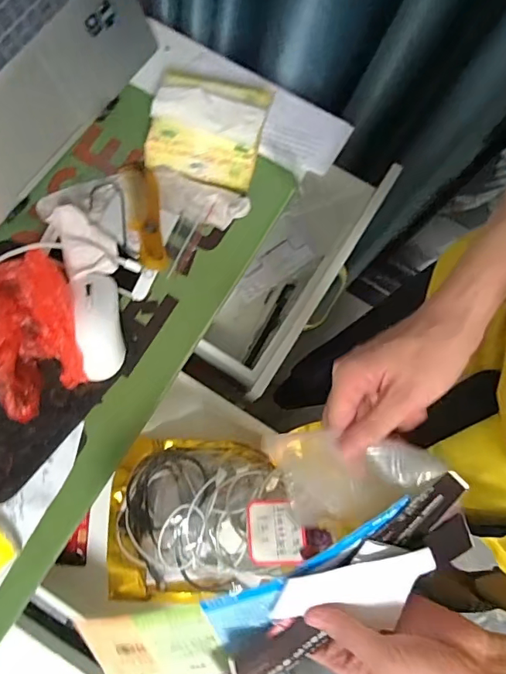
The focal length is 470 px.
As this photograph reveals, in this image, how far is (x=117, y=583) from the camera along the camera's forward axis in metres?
0.510

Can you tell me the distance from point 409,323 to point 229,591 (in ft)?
1.132

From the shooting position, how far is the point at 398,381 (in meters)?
0.324

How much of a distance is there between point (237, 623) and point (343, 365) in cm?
18.7

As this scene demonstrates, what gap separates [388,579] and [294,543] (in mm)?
167

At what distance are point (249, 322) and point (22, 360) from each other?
0.315 meters

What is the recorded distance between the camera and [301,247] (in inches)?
25.75

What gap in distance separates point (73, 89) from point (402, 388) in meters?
0.505

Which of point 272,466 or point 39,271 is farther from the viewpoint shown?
point 272,466

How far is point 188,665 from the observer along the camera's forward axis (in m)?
0.312

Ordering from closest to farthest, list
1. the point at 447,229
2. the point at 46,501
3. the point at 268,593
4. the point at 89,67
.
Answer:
the point at 268,593 → the point at 46,501 → the point at 89,67 → the point at 447,229

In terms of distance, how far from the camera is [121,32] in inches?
22.78

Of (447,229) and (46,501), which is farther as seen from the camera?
(447,229)

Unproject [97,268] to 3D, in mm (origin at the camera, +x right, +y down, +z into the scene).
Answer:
(-172, -73, 504)

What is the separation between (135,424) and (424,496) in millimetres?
287

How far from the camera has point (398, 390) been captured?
1.064 feet

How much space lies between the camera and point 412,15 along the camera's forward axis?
619mm

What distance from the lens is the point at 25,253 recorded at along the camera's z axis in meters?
0.451

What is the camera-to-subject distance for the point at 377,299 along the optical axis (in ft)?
4.161

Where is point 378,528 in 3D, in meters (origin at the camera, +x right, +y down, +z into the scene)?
(0.078, 0.126, 0.316)

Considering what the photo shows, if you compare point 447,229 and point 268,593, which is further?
point 447,229

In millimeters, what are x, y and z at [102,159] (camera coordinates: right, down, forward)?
(-184, -209, 568)

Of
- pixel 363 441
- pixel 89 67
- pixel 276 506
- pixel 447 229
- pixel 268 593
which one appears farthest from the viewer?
pixel 447 229
